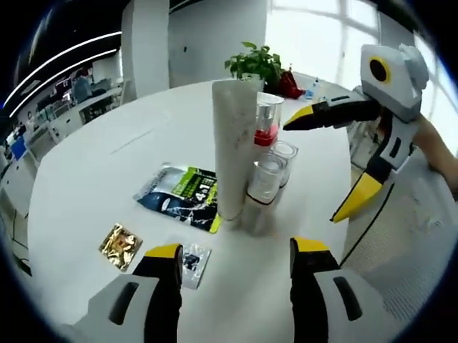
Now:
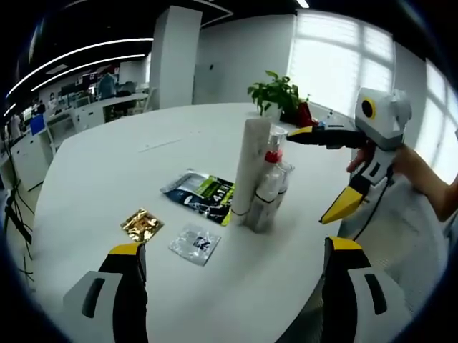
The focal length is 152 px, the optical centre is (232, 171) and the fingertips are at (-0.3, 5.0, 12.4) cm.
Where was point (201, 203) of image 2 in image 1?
[182, 206]
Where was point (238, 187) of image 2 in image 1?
[222, 186]
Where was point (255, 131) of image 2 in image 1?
[234, 102]
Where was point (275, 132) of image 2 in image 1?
[264, 101]
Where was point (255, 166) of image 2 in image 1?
[242, 155]
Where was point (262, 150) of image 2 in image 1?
[248, 131]
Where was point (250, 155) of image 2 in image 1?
[232, 141]
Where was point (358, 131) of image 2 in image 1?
[368, 100]
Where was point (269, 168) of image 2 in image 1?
[262, 156]
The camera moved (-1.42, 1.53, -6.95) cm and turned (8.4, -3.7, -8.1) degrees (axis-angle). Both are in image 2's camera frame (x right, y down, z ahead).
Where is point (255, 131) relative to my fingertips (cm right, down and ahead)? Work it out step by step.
Match in image 1: (234, 102)
Lens distortion: small
Corrected for the turn = (234, 102) rotated by (-8.4, 3.7, 8.1) degrees = (251, 129)
Parallax in x = 251 - 255 = -4 px, too small to triangulate
Depth by eye ≈ 17.1 cm
Right of the camera ≈ 2.7 cm
Down from the camera ≈ -4.6 cm
From the fingertips = (right, down, depth) - fingertips = (2.7, -4.6, 17.1) - (-0.3, 5.0, 12.4) = (3.0, -9.6, 4.7) cm
Between the fingers? no
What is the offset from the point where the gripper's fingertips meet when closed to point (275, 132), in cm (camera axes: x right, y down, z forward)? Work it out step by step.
Match in image 1: (264, 101)
Lens distortion: small
Corrected for the turn = (264, 101) rotated by (-8.4, 3.7, 8.1) degrees = (280, 131)
Parallax in x = 280 - 275 = 5 px, too small to triangulate
Depth by eye ≈ 21.7 cm
Right of the camera ≈ 6.5 cm
Down from the camera ≈ -5.9 cm
From the fingertips = (right, down, depth) - fingertips = (6.5, -5.9, 21.7) - (-0.3, 5.0, 12.4) = (6.8, -10.9, 9.3) cm
Between the fingers? no
